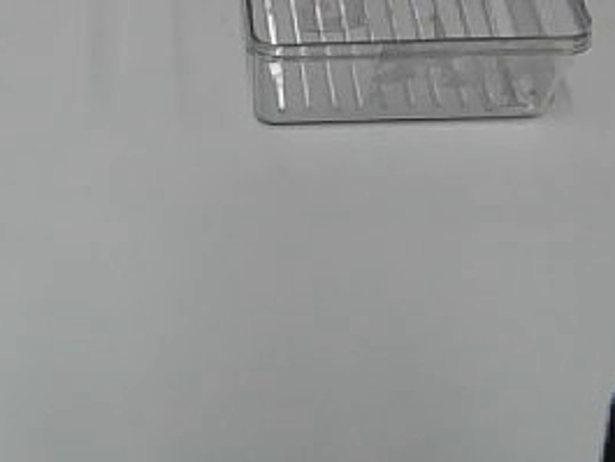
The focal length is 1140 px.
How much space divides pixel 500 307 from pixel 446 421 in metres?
0.05

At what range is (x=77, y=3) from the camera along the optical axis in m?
0.51

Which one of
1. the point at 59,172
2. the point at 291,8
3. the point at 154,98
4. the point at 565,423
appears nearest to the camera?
the point at 565,423

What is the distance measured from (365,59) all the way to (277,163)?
0.05 metres

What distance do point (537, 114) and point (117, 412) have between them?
22.1 cm

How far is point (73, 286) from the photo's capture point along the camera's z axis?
1.365ft

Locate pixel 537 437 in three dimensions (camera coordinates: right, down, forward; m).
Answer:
(0.075, 0.068, 0.400)

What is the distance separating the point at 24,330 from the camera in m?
0.40

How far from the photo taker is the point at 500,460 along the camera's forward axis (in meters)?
0.39

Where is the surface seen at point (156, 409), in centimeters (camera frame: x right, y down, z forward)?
(-5.1, 6.1, 38.9)

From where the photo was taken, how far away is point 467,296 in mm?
434

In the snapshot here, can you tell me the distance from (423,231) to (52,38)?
0.18m

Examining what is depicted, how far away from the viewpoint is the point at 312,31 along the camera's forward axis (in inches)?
20.17

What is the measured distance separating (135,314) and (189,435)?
0.05 m

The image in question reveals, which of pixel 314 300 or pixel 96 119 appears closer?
pixel 314 300

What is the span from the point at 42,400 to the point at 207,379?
57mm

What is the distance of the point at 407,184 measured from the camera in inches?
18.25

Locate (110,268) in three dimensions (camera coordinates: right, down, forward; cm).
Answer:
(-7.3, 1.4, 42.3)

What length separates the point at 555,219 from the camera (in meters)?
0.46

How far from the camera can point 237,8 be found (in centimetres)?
51.7

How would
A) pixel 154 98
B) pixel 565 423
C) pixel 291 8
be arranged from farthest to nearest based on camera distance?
1. pixel 291 8
2. pixel 154 98
3. pixel 565 423

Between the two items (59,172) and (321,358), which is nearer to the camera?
(321,358)
